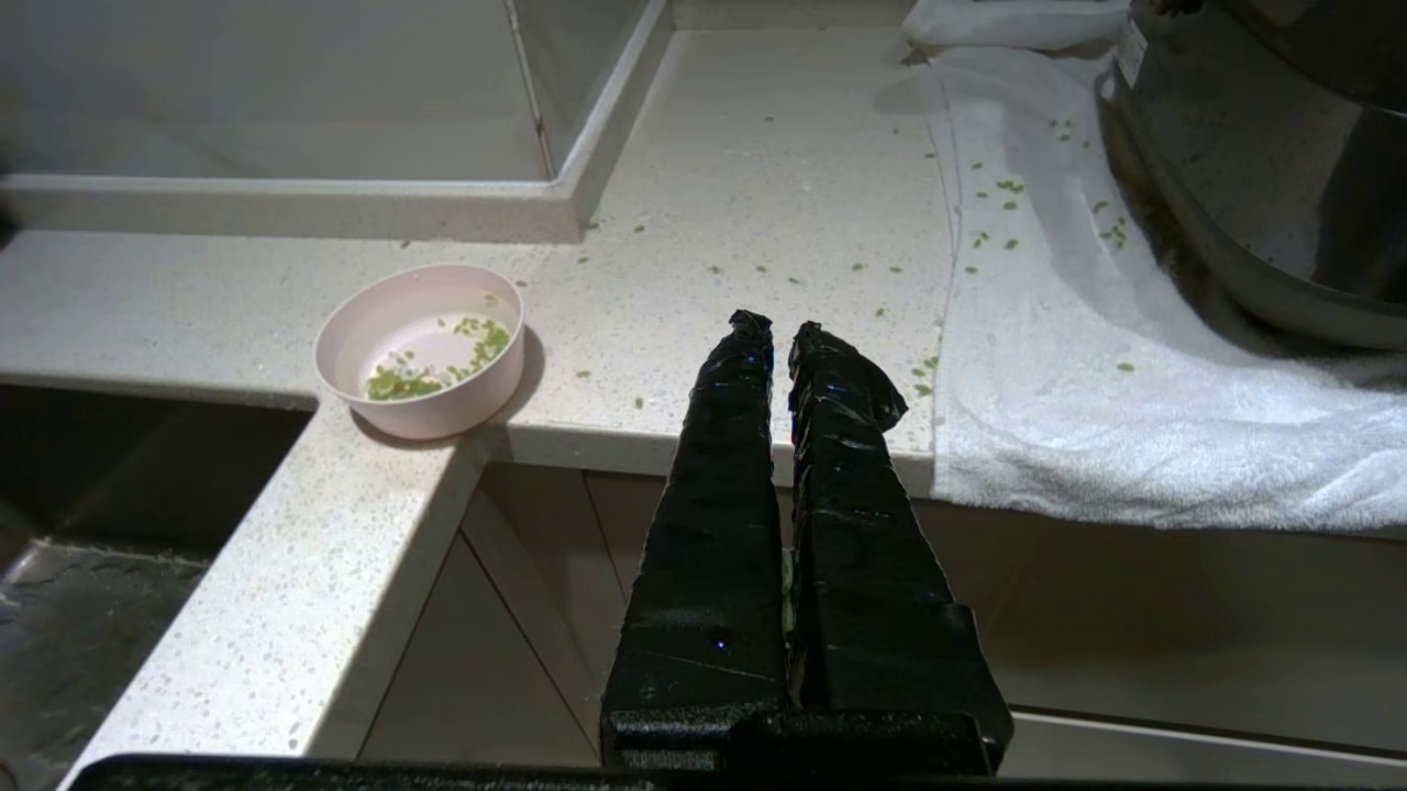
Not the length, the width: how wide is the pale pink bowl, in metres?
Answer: 0.115 metres
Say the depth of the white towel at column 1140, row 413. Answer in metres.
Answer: 0.380 metres
